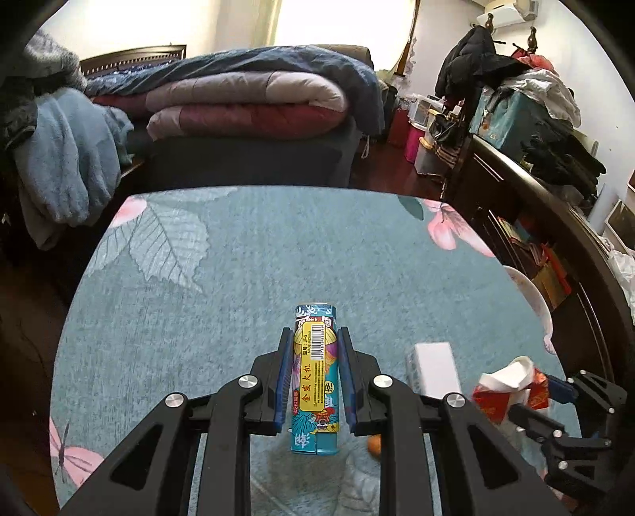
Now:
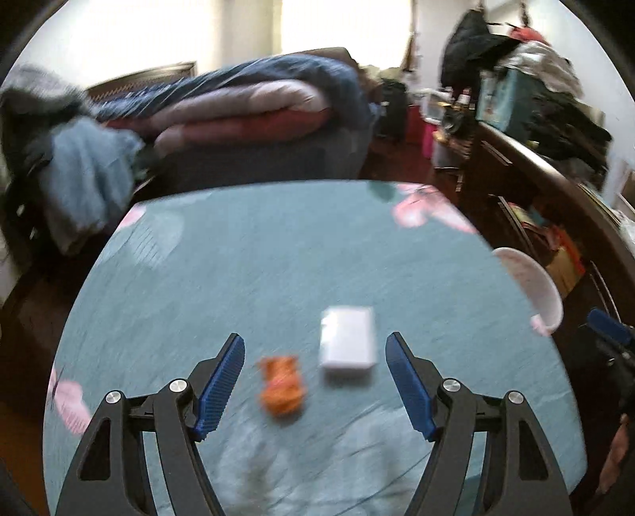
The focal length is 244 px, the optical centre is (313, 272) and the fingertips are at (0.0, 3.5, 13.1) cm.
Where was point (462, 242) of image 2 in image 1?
[489, 266]
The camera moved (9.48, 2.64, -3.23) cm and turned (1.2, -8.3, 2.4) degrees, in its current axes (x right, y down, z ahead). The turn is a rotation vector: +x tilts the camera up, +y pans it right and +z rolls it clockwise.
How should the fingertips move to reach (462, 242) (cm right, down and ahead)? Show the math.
In image 1: (489, 266)
Lens distortion: too large to triangulate
Depth ≈ 28.7 cm
Right of the camera ≈ 20.5 cm
Down from the camera ≈ -4.1 cm
Offset = (right, down, depth) − fingertips = (20.5, -4.1, 28.7) − (0.0, 3.5, 13.1) = (20.5, -7.6, 15.6) cm
Would the fingertips close on that exact spot? no
